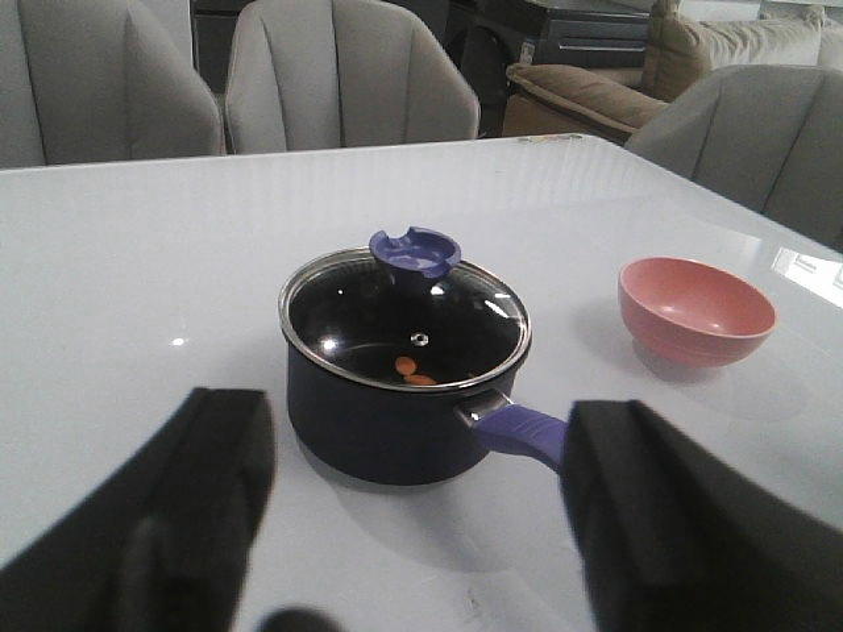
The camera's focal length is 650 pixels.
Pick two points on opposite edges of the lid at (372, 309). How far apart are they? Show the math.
True size ≈ 17.0 cm
Edges: (279, 309), (523, 309)
Apparent size = 523 - 279 = 244 px
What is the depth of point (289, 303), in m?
0.436
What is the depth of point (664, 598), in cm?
7.7
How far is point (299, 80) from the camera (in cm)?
116.5
